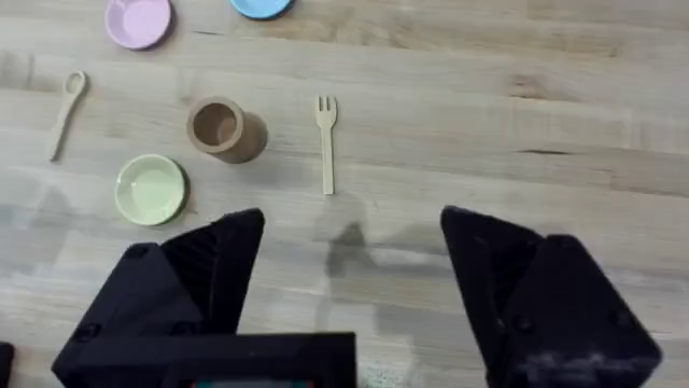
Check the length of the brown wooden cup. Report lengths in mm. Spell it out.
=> Eighty-one millimetres
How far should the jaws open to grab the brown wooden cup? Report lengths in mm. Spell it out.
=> Fifty-three millimetres
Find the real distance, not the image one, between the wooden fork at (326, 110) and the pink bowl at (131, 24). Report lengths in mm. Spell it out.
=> Two hundred fifty-six millimetres
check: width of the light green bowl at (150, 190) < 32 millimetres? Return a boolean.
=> False
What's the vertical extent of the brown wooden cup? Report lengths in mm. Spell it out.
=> Fifty-six millimetres
